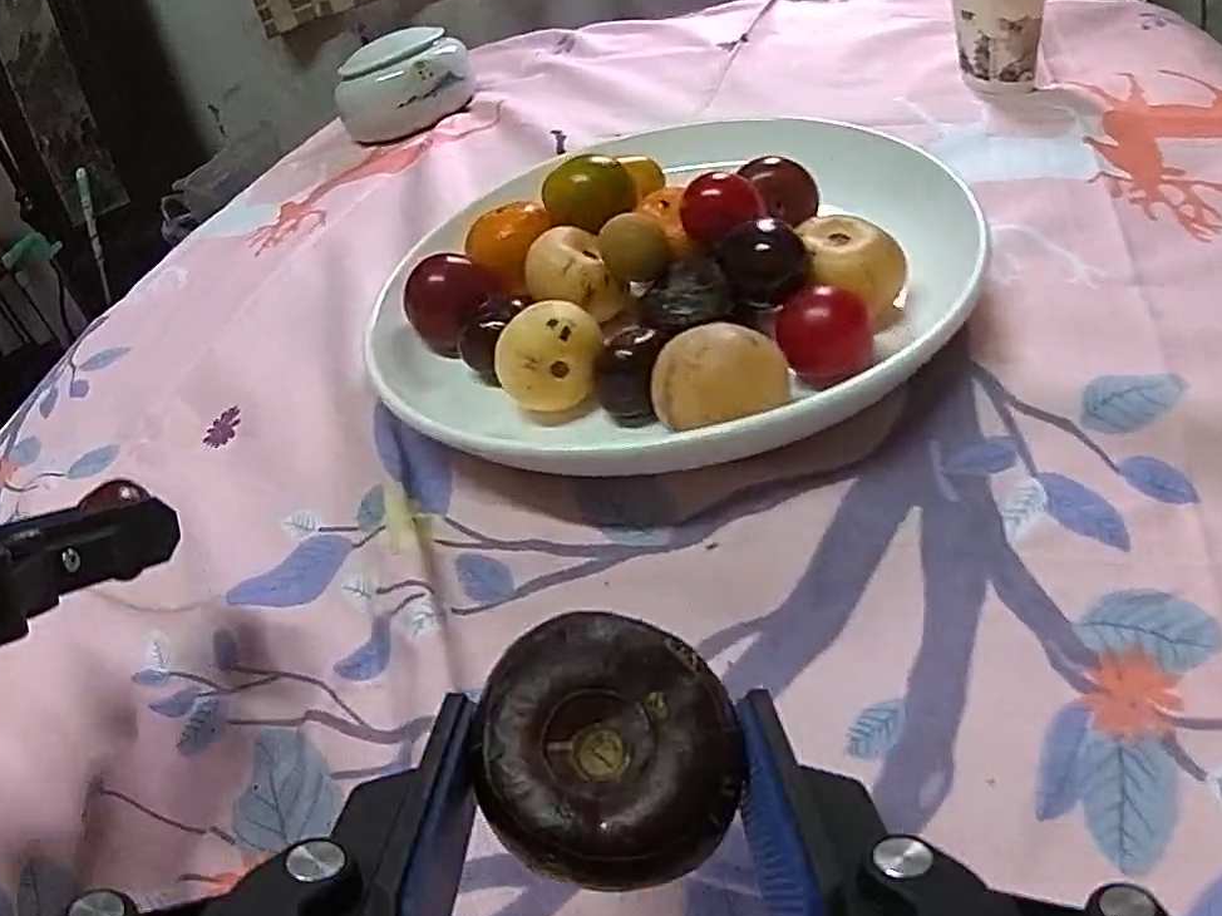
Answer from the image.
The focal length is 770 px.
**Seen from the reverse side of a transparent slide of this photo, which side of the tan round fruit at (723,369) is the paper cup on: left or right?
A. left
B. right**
A.

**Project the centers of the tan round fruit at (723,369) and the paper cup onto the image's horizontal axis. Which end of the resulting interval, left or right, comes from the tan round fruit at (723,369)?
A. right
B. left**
B.

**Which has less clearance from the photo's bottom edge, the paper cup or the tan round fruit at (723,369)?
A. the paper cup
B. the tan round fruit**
B.

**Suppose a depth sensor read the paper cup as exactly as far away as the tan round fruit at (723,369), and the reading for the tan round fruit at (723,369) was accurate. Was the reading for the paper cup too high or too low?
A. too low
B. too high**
A.

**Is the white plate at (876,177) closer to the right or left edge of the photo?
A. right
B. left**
A.

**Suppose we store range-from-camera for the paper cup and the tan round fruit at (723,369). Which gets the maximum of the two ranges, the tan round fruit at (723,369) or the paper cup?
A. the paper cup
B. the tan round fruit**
A.

